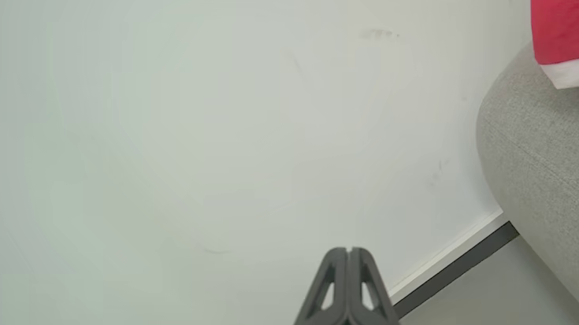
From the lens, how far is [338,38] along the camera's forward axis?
0.538m

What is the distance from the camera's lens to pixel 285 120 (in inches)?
22.88

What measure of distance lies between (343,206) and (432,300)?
0.277m

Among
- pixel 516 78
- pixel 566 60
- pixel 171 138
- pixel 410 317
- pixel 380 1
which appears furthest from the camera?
pixel 410 317

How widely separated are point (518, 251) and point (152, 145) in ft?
2.048

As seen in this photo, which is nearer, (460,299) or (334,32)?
(334,32)

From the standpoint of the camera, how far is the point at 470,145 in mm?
583

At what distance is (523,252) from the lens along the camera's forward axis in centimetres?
60.5

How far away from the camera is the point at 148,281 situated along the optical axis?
697 millimetres

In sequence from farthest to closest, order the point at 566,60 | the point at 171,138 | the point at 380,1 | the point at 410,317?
the point at 410,317
the point at 171,138
the point at 380,1
the point at 566,60

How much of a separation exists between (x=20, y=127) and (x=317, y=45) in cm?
42.7

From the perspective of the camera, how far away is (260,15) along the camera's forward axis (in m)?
0.534

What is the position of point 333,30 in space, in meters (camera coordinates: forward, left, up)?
(0.534, -0.058, 0.170)

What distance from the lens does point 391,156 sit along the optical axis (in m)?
0.595

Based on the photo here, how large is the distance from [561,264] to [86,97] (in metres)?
0.604

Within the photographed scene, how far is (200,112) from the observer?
1.913 ft

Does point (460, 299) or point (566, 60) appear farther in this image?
point (460, 299)

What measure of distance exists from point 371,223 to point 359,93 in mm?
217

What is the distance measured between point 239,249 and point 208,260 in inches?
2.31

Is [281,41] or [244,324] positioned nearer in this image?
[281,41]

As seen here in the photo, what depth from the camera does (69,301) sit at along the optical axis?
0.721 meters

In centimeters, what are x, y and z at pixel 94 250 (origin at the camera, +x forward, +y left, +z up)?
(67.5, 32.4, -14.9)

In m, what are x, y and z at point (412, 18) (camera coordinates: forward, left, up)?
(0.524, -0.161, 0.189)
